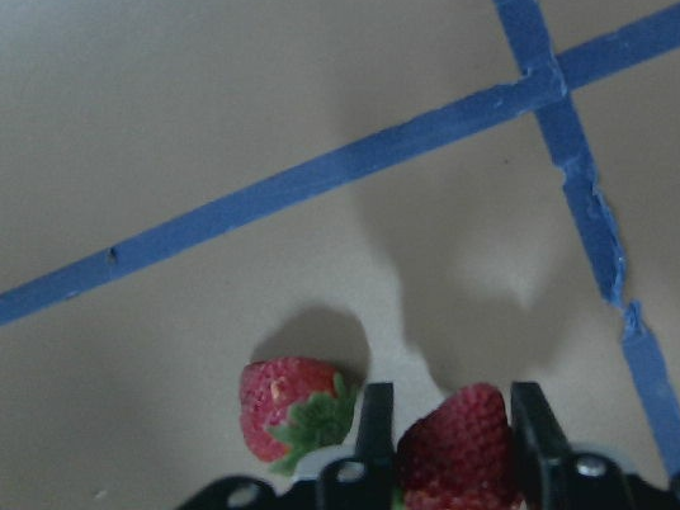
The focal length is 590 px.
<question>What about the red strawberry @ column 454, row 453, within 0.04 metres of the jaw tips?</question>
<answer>yes</answer>
